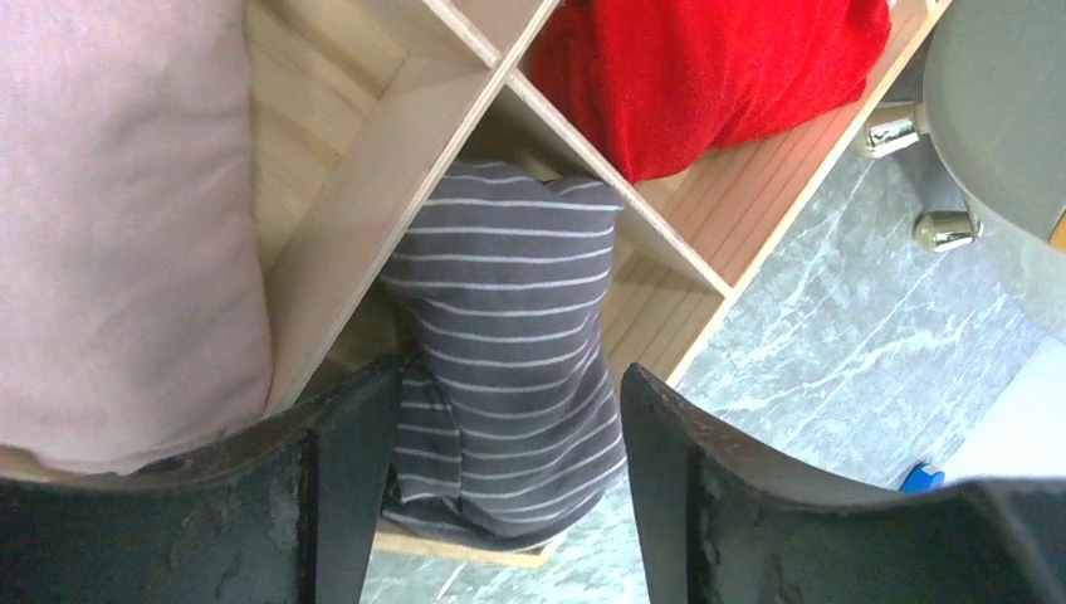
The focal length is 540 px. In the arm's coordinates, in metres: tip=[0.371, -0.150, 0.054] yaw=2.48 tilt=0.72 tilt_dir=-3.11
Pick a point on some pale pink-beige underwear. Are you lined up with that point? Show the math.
Pale pink-beige underwear: pixel (126, 227)
Where the gripper would land if lowered vertically: (509, 369)
Error right in the picture ~ -0.074 m
Error up in the picture ~ 0.055 m
Picture right, in the arm's axes = (cos(yaw), sin(yaw)) = (cos(2.48), sin(2.48)) = (-0.789, 0.614)
Picture up, in the arm's axes = (-sin(yaw), cos(yaw)) = (-0.614, -0.789)
Move = error right * picture right + error up * picture up = -0.074 * (-0.789, 0.614) + 0.055 * (-0.614, -0.789) = (0.025, -0.089) m
New position = tip + move = (0.371, -0.150) + (0.025, -0.089) = (0.396, -0.239) m
Length of the move = sqrt(0.025**2 + (-0.089)**2) = 0.092 m
Lined up (within 0.02 m)? 0.092 >= 0.02, so no
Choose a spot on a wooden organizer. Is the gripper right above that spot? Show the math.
Wooden organizer: pixel (377, 189)
Where the gripper would land if lowered vertically: (509, 369)
Error right in the picture ~ -0.028 m
Error up in the picture ~ 0.053 m
Picture right, in the arm's axes = (cos(yaw), sin(yaw)) = (cos(2.48), sin(2.48)) = (-0.789, 0.614)
Picture up, in the arm's axes = (-sin(yaw), cos(yaw)) = (-0.614, -0.789)
Move = error right * picture right + error up * picture up = -0.028 * (-0.789, 0.614) + 0.053 * (-0.614, -0.789) = (-0.010, -0.059) m
New position = tip + move = (0.371, -0.150) + (-0.010, -0.059) = (0.361, -0.209) m
Length of the move = sqrt((-0.010)**2 + (-0.059)**2) = 0.060 m
Lined up (within 0.02 m)? 0.060 >= 0.02, so no
